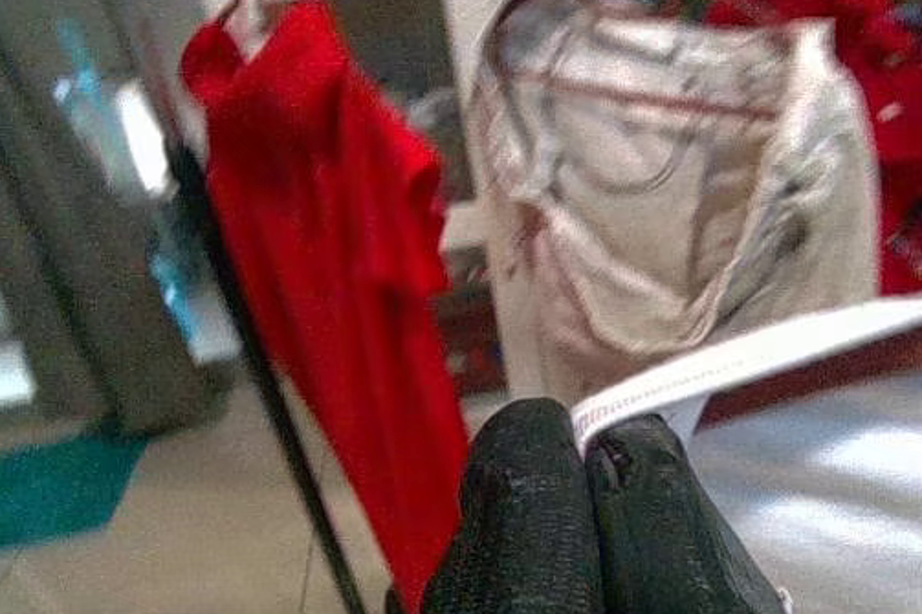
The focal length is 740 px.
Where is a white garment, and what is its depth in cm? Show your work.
Pixel: (664, 230)
Edges: (490, 203), (869, 146)
Size in the image = √((869 - 490)² + (203 - 146)²) = 383 px
True size ≈ 31.1 cm
Distance = focal length · true size / size in the image = 740 · 31.1 / 383 = 60.1 cm
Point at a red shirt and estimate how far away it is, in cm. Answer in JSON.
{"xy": [321, 178], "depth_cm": 53.1}
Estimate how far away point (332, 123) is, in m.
0.486
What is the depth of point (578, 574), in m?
0.061
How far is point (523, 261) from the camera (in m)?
0.678
